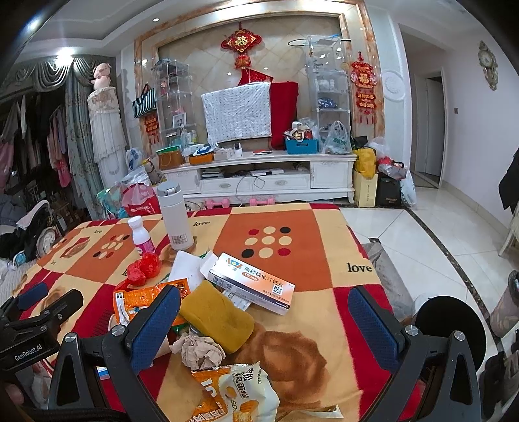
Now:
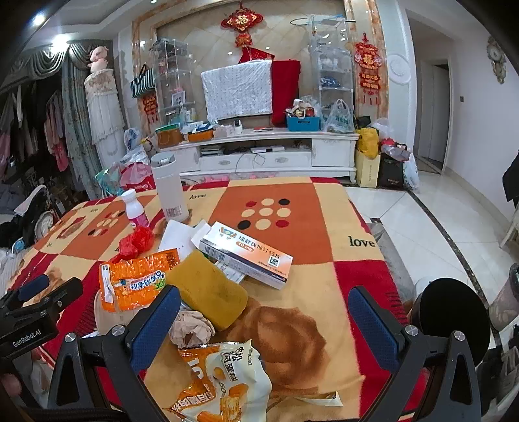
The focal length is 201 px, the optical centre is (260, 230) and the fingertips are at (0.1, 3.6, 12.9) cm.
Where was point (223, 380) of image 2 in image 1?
[234, 398]
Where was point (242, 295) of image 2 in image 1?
[249, 321]
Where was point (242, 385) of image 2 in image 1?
[252, 401]
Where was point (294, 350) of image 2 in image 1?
[297, 369]
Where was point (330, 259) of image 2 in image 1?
[330, 285]
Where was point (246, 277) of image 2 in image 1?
[252, 304]
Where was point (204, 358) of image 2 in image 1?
[216, 379]
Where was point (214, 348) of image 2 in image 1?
[226, 370]
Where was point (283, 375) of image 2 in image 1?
[288, 392]
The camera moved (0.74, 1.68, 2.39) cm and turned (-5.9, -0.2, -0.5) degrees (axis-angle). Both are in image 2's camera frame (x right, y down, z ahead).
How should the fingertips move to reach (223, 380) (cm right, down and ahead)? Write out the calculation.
Match in image 1: (234, 398)
Lens distortion: too large to triangulate
Estimated depth ≈ 15.3 cm
Right of the camera ≈ -3.7 cm
Down from the camera ≈ 14.7 cm
Offset = (right, down, depth) − fingertips = (-3.7, 14.7, 15.3) − (0.1, 3.6, 12.9) = (-3.8, 11.1, 2.4) cm
Would closing now pinch that exact spot? no
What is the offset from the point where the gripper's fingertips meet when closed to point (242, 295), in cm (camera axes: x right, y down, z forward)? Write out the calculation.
Match in image 1: (249, 321)
Lens distortion: small
With the camera's turn undone = (249, 321) rotated by (5.9, 0.2, 0.5) degrees = (249, 297)
Disparity in x = 249 − 242 = 7 px, too small to triangulate
Estimated depth ≈ 25.2 cm
Right of the camera ≈ -2.4 cm
Down from the camera ≈ 8.5 cm
Offset = (right, down, depth) − fingertips = (-2.4, 8.5, 25.2) − (0.1, 3.6, 12.9) = (-2.5, 4.9, 12.3) cm
Would closing now pinch that exact spot? no
